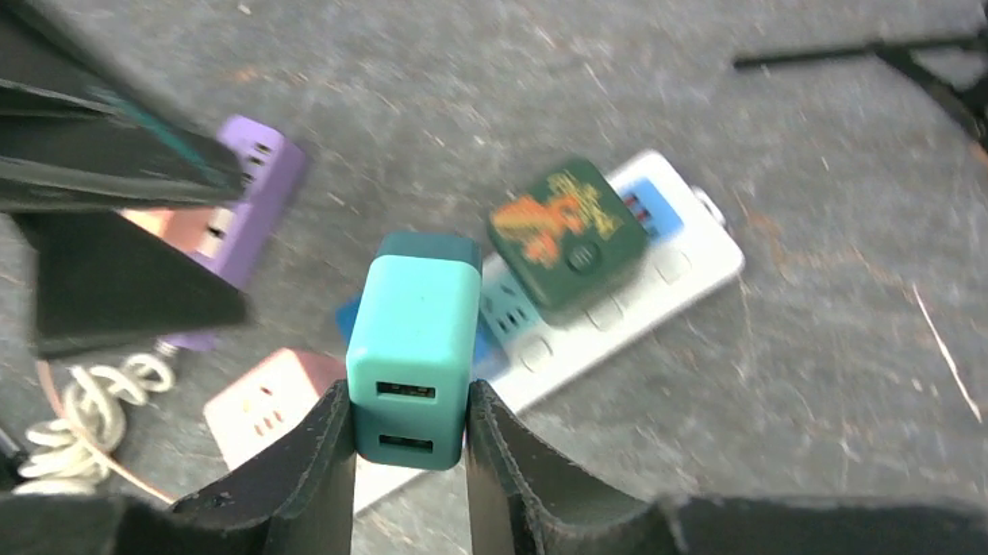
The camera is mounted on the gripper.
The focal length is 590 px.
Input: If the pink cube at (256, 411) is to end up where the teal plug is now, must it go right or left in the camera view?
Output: right
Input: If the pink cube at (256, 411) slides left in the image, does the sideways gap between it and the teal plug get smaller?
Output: no
